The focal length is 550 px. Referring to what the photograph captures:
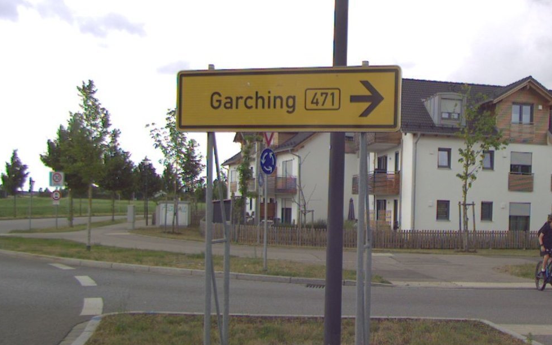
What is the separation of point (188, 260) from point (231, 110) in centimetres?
1000

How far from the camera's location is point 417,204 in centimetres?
3079

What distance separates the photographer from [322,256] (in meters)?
17.6

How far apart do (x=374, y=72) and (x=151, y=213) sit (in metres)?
38.7

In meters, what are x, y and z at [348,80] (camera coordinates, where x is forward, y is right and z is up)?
(4.03, 0.53, 0.64)

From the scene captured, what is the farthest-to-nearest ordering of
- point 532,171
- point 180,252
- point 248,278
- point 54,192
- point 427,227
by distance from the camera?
point 54,192 > point 532,171 > point 427,227 > point 180,252 > point 248,278

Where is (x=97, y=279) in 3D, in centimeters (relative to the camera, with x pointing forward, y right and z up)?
(1053, -321, -189)

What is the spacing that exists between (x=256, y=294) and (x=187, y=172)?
34656 mm

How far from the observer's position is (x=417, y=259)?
17383 millimetres

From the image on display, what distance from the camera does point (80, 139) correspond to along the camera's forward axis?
1904cm

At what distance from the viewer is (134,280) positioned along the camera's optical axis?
1053 cm

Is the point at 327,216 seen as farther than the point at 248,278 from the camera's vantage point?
Yes

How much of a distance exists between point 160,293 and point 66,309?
177 centimetres

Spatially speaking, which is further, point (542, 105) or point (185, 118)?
point (542, 105)

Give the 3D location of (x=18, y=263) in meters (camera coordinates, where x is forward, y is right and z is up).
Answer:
(12.82, -5.51, -1.93)

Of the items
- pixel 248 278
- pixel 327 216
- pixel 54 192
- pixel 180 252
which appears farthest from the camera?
pixel 327 216

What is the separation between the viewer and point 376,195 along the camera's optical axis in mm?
38083

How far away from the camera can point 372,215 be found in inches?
1288

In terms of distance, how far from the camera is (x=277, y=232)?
1081 inches

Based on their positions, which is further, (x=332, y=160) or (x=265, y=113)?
(x=332, y=160)

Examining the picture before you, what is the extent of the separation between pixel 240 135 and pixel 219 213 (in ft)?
104

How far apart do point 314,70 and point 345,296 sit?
18.3 ft

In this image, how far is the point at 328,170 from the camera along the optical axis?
4327cm
